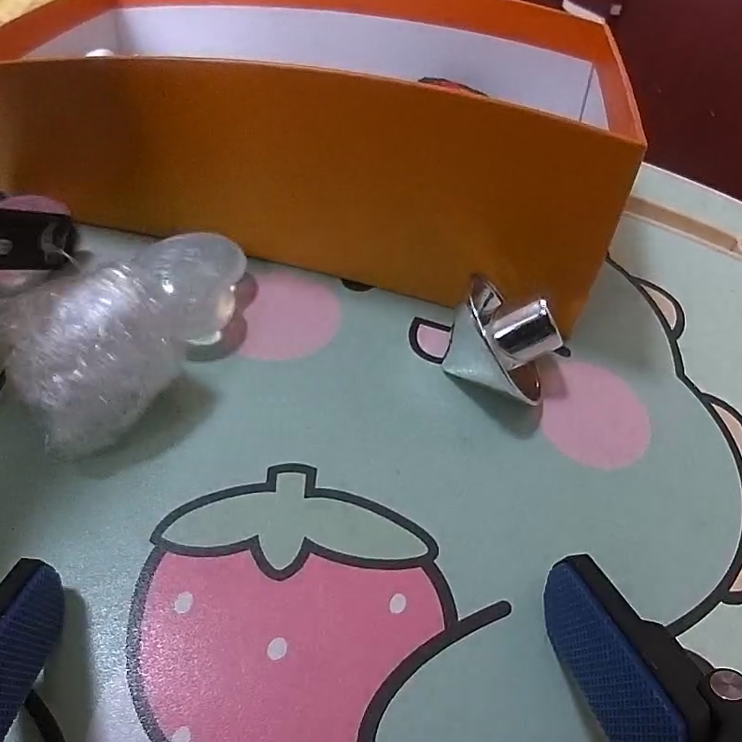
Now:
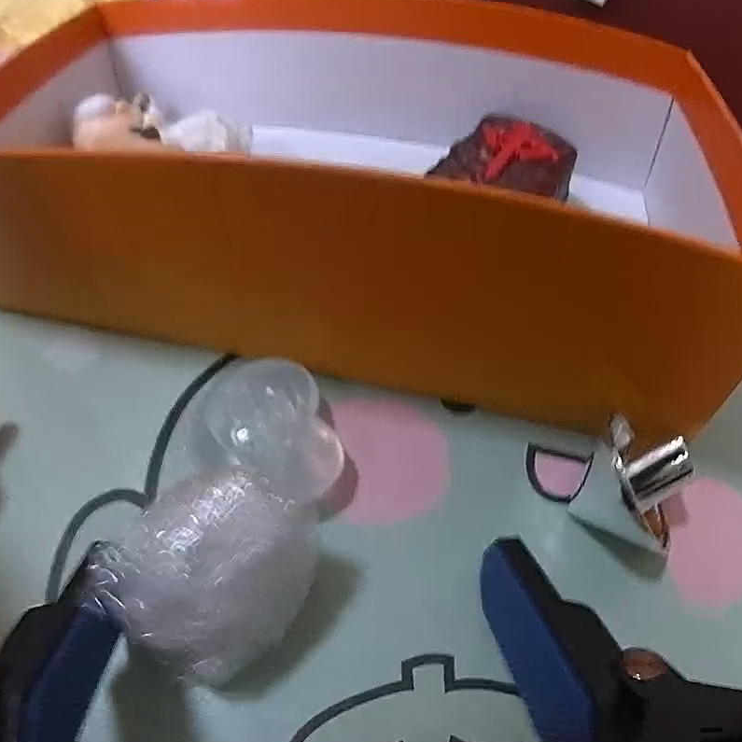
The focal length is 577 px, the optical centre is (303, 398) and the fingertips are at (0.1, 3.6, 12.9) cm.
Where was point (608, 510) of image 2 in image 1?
[476, 363]
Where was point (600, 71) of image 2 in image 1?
[535, 44]
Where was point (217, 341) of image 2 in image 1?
[167, 226]
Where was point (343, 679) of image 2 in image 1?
[214, 477]
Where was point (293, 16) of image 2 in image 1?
out of view
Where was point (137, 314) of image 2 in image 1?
[105, 201]
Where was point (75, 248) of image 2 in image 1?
[61, 137]
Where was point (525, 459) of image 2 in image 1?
[409, 328]
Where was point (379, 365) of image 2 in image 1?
[295, 246]
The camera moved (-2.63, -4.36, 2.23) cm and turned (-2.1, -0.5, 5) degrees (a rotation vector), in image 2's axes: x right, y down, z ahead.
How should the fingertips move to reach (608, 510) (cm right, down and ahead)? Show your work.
Match in image 1: (476, 363)
Lens distortion: too large to triangulate
Depth ~ 11.3 cm
Right of the camera ~ 6.7 cm
Down from the camera ~ 2.5 cm
Offset = (right, down, depth) - fingertips = (6.7, 2.5, 11.3) - (0.1, 3.6, 12.9) = (6.6, -1.1, -1.6) cm
Between the fingers? no
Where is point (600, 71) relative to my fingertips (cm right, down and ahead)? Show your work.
Match in image 1: (535, 44)
Lens distortion: too large to triangulate
Depth ~ 16.2 cm
Right of the camera ~ 10.7 cm
Down from the camera ~ -11.7 cm
Offset = (right, down, depth) - fingertips = (10.7, -11.7, 16.2) - (0.1, 3.6, 12.9) = (10.6, -15.3, 3.3) cm
Between the fingers? no
